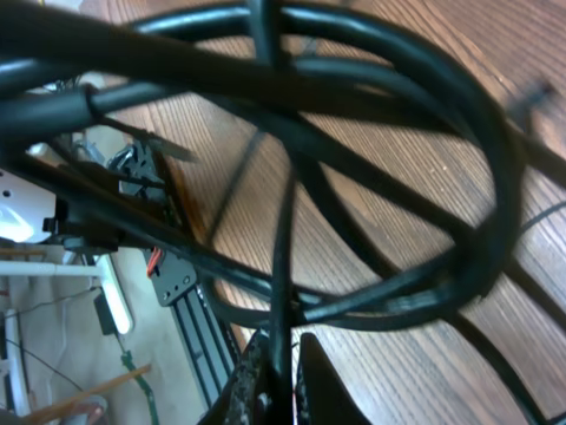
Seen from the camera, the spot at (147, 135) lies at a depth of 0.557 metres.
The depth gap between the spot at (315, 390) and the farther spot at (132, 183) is 0.398 metres.
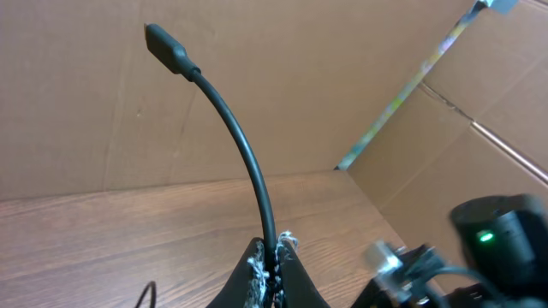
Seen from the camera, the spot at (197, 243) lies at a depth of 0.646 metres.
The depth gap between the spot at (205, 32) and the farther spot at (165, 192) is 0.214 metres.
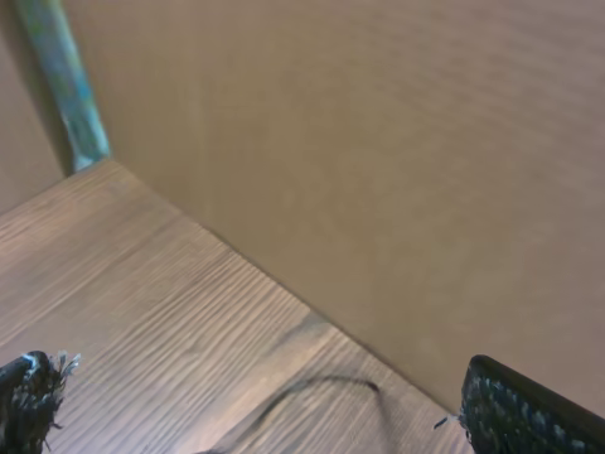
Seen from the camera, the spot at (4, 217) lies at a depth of 0.496 metres.
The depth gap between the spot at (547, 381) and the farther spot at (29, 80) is 0.134 metres.
